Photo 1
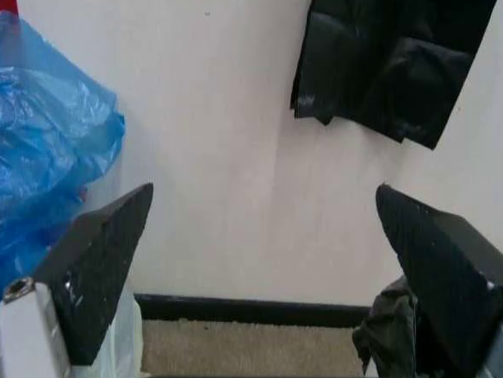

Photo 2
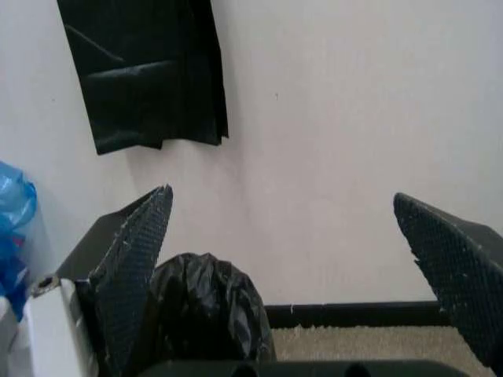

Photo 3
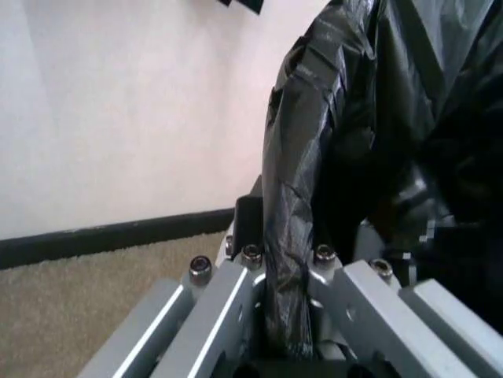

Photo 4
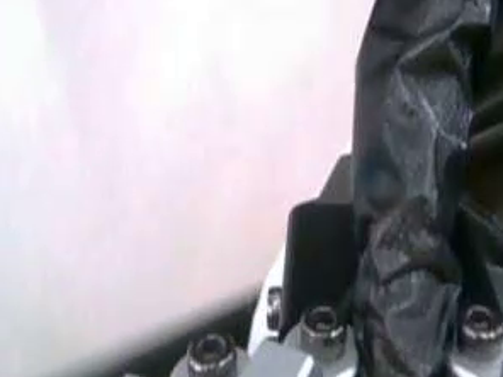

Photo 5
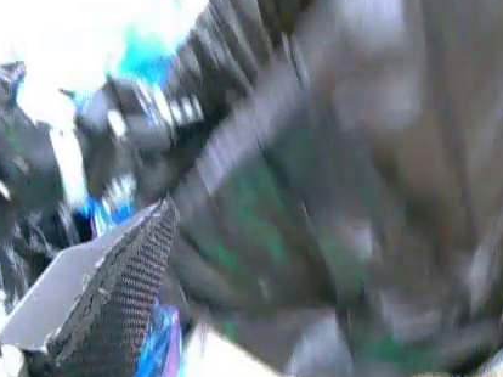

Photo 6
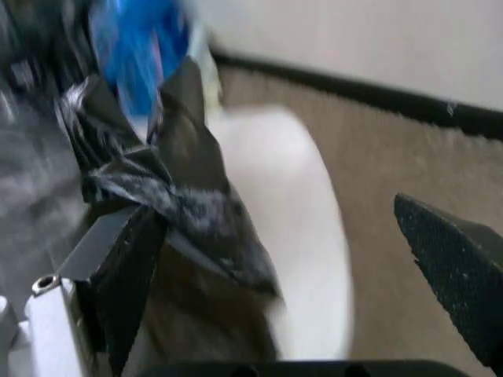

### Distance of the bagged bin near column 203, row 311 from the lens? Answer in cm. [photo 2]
Depth: 38.8 cm.

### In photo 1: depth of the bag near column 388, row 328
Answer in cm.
34.3 cm from the camera.

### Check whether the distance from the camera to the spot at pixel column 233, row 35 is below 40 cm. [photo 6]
nope

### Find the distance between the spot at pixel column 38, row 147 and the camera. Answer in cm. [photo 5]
26.5 cm or so.

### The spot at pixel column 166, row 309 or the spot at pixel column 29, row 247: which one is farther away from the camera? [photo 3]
Probably the spot at pixel column 29, row 247.

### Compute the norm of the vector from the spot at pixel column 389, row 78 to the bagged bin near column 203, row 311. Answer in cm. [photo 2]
I get 45.0 cm.

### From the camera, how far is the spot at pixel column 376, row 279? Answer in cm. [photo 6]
44.6 cm or so.

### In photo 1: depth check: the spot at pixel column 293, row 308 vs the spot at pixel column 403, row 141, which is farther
That's the spot at pixel column 293, row 308.

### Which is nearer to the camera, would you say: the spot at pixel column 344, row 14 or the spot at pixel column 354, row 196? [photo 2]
The spot at pixel column 344, row 14 is closer to the camera.

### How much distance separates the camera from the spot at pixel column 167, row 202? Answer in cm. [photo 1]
Somewhere near 54.5 cm.

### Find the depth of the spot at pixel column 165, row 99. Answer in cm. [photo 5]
It's about 30.4 cm away.

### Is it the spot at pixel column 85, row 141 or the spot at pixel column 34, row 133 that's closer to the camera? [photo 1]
Pretty sure it's the spot at pixel column 34, row 133.

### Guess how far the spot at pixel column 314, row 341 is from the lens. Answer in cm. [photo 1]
The spot at pixel column 314, row 341 sits about 67.7 cm away.

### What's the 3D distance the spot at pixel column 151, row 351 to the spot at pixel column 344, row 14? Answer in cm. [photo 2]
About 53.6 cm apart.

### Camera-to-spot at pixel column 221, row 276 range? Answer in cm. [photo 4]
It's 51.1 cm away.

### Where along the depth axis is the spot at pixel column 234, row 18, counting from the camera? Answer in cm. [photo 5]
33.1 cm.

